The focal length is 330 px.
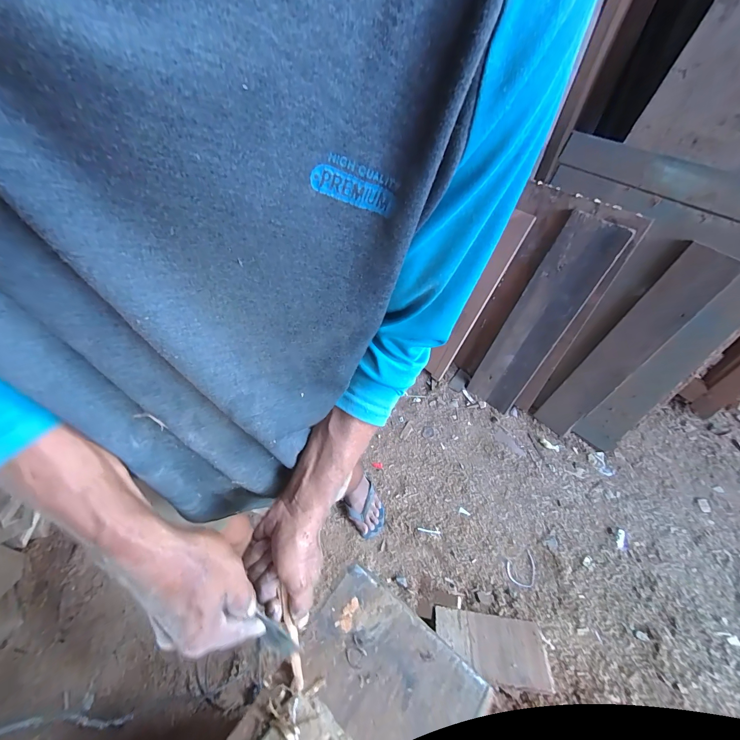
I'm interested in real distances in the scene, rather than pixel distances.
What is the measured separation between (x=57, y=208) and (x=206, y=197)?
0.056 metres

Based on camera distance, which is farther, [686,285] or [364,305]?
[686,285]

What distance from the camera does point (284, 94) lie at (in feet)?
0.398

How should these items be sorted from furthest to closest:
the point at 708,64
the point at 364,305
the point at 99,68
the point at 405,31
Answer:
the point at 708,64
the point at 364,305
the point at 405,31
the point at 99,68

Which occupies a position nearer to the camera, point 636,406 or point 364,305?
point 364,305

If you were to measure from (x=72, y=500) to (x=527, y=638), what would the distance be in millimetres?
1106

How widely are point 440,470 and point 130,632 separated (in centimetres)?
105.3

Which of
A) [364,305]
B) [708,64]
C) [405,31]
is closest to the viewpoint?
[405,31]

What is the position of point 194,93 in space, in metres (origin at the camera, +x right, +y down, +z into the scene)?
(-0.058, -0.092, 0.109)

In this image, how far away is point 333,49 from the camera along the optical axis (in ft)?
0.389

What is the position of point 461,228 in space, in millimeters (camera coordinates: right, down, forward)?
(58, -90, 208)

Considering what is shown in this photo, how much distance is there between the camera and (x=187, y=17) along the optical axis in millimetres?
99

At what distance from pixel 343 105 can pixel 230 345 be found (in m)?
0.151

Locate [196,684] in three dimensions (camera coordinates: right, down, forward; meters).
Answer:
(-0.461, 0.836, 0.873)

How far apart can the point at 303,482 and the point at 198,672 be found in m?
0.950

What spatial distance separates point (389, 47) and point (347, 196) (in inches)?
2.15

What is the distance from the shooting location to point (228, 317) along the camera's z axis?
20.5 cm

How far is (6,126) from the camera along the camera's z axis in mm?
111

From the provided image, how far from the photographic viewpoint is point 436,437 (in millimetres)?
1249

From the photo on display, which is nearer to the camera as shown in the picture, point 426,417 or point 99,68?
point 99,68

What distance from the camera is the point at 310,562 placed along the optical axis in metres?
0.349

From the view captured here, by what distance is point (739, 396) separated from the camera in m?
1.272

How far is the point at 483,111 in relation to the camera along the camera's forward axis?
0.136 m
